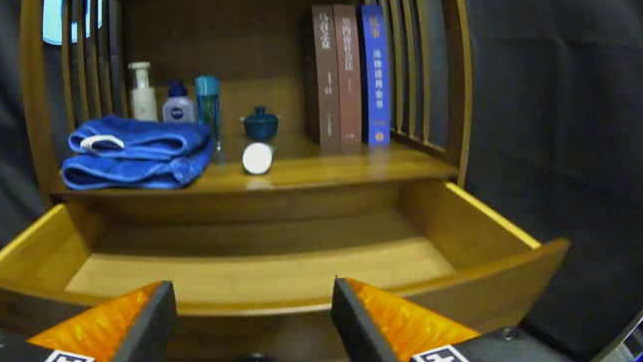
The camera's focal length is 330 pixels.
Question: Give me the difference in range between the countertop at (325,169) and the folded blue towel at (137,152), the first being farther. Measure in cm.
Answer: 8.3

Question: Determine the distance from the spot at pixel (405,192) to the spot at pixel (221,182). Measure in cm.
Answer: 29.8

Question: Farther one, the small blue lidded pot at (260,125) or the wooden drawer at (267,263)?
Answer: small blue lidded pot

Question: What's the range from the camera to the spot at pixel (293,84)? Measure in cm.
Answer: 66.1

